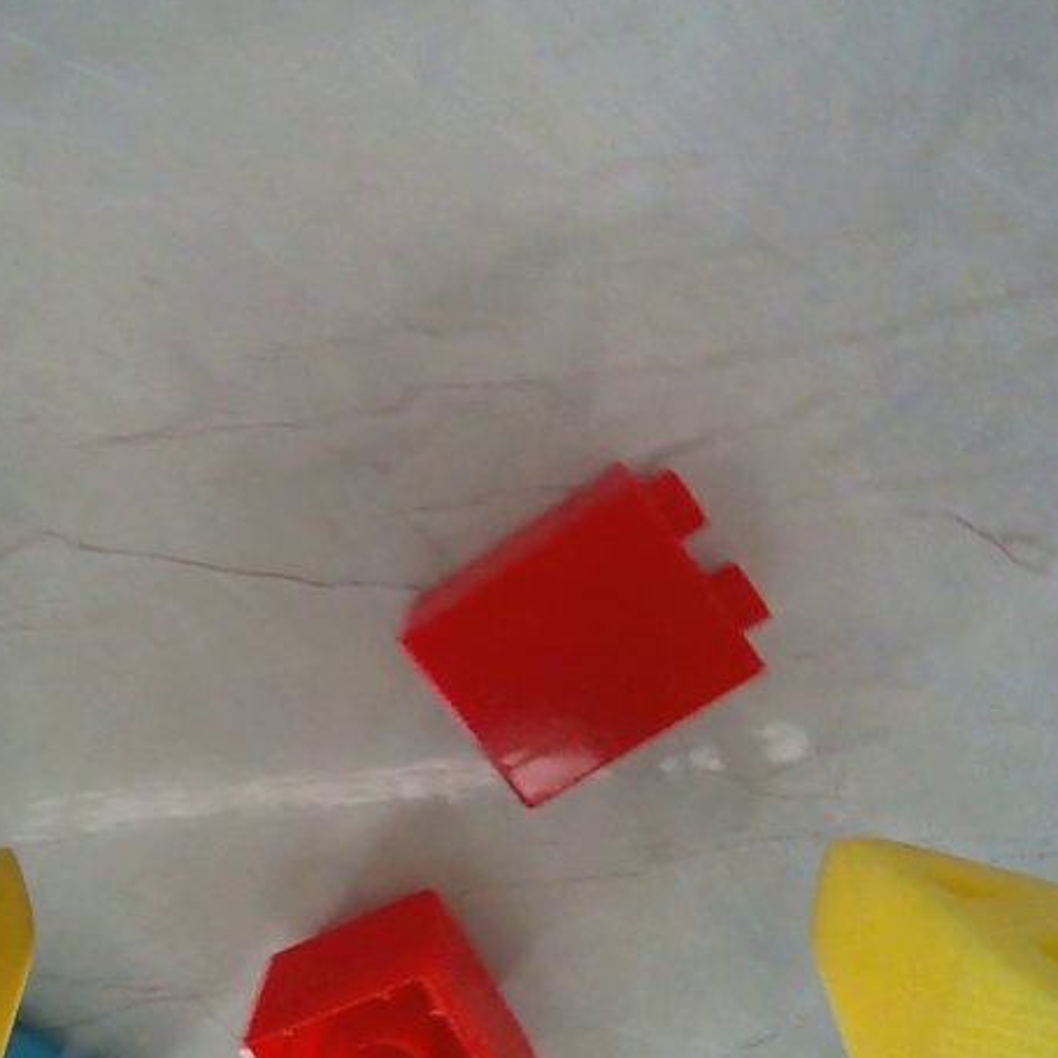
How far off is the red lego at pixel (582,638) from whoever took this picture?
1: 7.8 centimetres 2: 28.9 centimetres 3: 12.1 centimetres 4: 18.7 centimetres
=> 3
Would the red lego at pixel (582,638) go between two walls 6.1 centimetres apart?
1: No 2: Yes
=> 2
